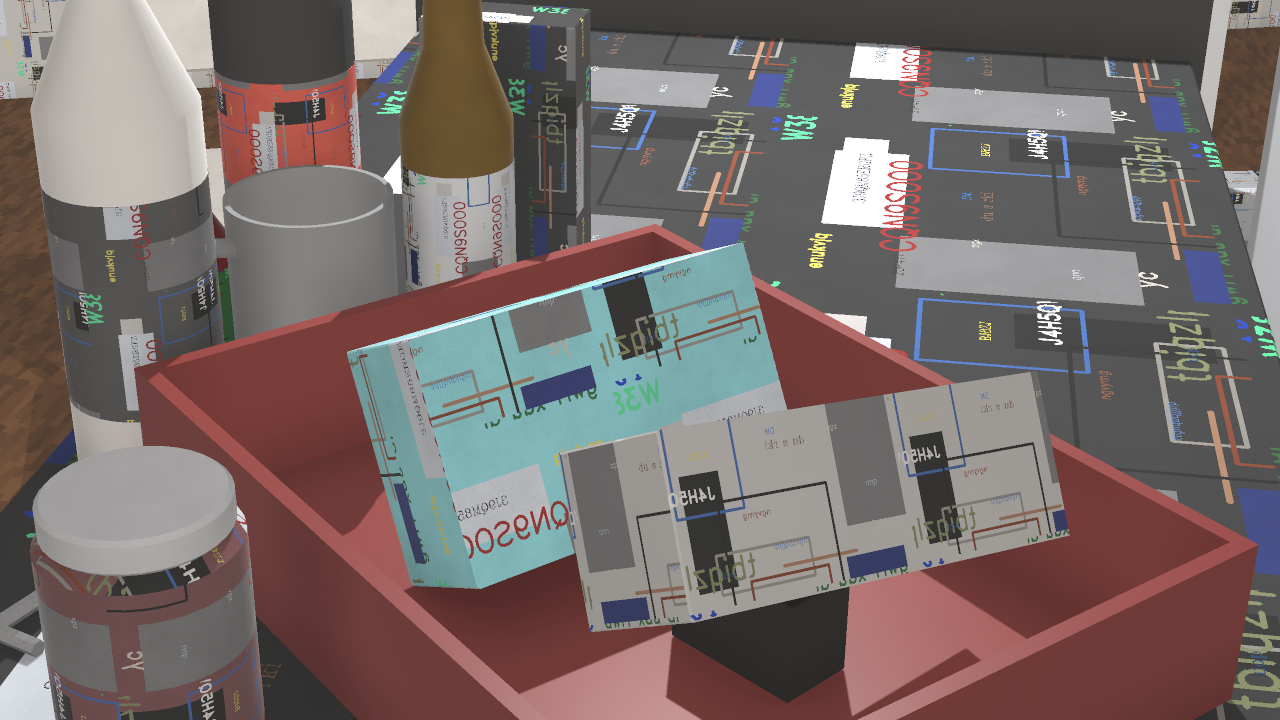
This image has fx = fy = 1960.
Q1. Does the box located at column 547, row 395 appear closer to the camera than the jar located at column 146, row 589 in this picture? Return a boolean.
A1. False

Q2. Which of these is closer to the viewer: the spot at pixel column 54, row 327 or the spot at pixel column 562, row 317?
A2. spot at pixel column 562, row 317

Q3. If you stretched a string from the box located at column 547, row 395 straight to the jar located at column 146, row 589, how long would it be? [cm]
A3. 20.7

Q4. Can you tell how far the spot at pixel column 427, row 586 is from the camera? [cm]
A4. 86.2

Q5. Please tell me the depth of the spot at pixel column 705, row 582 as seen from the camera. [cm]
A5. 68.6

